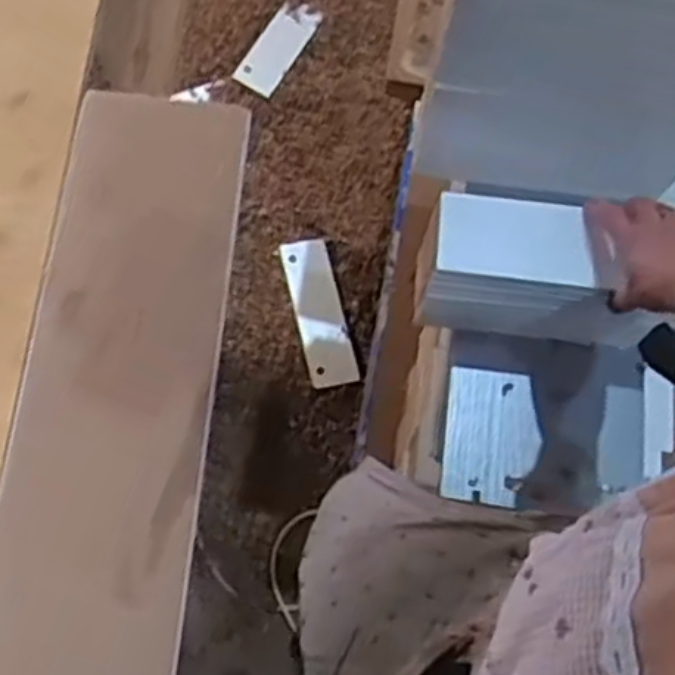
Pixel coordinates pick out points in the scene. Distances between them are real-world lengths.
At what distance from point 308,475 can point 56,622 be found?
118.4 centimetres

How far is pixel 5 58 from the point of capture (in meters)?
0.516

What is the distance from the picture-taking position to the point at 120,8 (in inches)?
21.36

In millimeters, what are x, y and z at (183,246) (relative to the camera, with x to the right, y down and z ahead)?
(-84, -49, 478)

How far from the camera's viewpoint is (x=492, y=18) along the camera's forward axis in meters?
0.804

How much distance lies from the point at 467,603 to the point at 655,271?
1.144 feet

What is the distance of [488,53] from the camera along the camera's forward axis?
2.780ft

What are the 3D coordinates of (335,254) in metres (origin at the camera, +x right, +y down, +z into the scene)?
(-0.007, -0.162, 1.743)

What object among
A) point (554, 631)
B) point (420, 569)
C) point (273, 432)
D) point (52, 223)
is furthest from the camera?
point (273, 432)

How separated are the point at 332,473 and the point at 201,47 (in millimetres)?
878

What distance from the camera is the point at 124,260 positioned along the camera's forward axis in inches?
18.56

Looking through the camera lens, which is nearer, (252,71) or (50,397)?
(50,397)

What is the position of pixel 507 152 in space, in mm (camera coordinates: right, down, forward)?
(185, -203, 1001)

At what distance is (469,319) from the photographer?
941mm

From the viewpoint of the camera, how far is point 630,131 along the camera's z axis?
0.951 meters

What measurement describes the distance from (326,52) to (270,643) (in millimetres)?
1176

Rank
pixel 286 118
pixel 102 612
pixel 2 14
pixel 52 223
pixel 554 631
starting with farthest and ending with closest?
pixel 286 118
pixel 2 14
pixel 52 223
pixel 102 612
pixel 554 631

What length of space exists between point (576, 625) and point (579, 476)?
660mm

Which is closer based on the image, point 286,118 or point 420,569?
point 420,569

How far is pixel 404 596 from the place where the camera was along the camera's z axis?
0.650 meters

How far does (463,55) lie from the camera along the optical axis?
85.5 cm

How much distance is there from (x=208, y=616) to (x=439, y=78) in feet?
3.176

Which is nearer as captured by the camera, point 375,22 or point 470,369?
point 470,369
